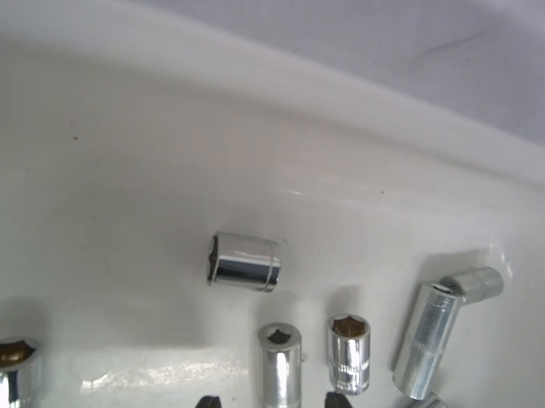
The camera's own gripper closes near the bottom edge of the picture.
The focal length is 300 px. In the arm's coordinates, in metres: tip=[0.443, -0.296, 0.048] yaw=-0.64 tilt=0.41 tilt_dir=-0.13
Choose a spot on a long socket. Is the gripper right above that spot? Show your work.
Long socket: at (280, 374)
Going straight down, the gripper lands at: (241, 362)
Gap right in the image ≈ 0.013 m
Gap up in the image ≈ -0.004 m
Image right, in the arm's axes = (cos(yaw), sin(yaw)) = (cos(-0.64), sin(-0.64)) = (0.802, -0.597)
Image up, in the arm's axes = (-sin(yaw), cos(yaw)) = (0.597, 0.802)
Move = gap right × image right + gap up × image up = 0.013 × (0.802, -0.597) + (-0.004) × (0.597, 0.802) = (0.008, -0.011) m
Target = tip + move = (0.443, -0.296) + (0.008, -0.011) = (0.451, -0.307) m
Length of the move = √(0.008² + (-0.011)²) = 0.014 m
Lined up (within 0.02 m)? 0.014 < 0.02, so yes
